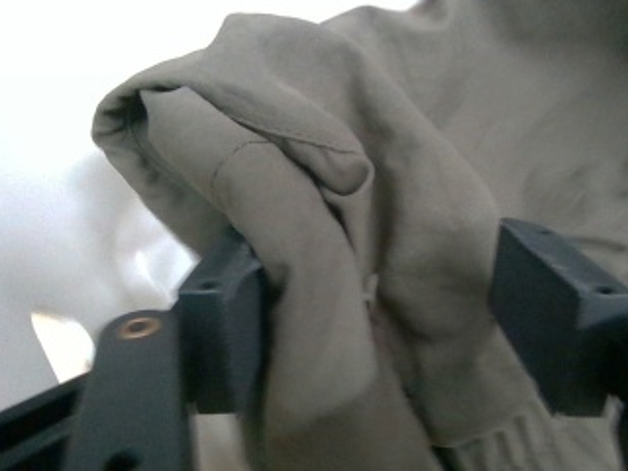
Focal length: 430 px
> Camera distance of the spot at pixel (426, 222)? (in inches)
Around 4.3 inches.
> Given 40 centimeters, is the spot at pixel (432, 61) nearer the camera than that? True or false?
True.
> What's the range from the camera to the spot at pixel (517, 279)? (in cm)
Around 8.7 centimeters.
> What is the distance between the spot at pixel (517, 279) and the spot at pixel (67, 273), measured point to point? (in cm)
Around 16.1 centimeters.
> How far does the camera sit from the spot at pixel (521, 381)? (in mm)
Around 96 millimeters.
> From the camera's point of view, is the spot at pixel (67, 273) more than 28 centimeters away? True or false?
False.
